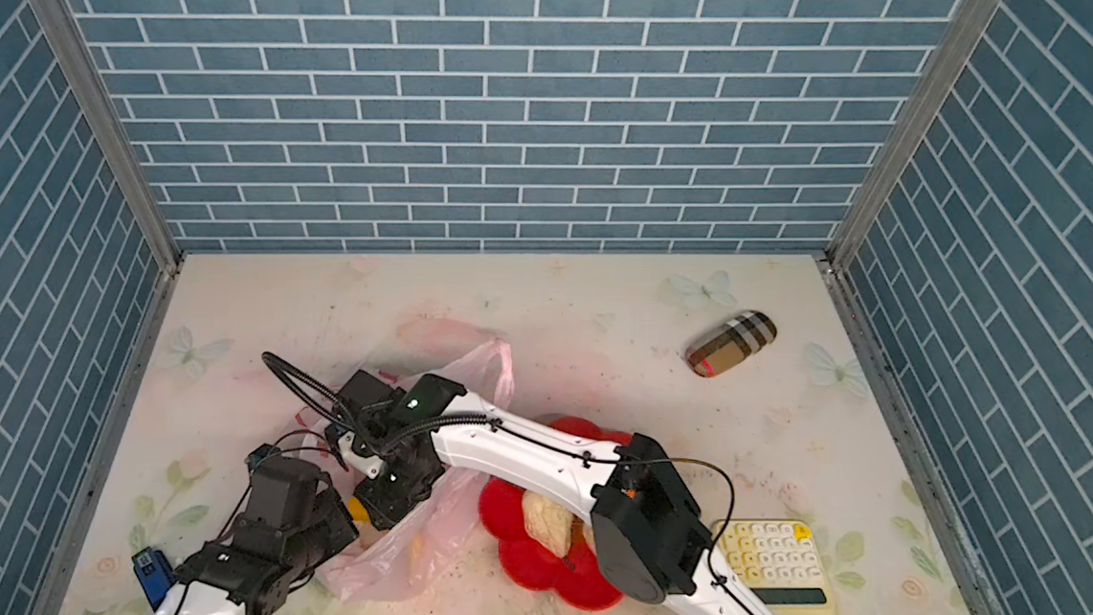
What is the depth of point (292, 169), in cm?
113.2
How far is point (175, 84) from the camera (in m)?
1.015
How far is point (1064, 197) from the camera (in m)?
0.798
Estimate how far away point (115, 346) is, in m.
1.108
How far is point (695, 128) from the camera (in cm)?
107.2
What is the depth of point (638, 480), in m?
0.642
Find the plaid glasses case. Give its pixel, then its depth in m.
(747, 331), 1.092 m
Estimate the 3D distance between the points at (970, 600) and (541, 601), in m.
0.540
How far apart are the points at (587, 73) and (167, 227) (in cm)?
75.6
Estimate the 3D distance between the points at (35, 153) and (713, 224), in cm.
103.2
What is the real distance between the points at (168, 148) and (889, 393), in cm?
120.3
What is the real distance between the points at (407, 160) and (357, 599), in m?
0.652
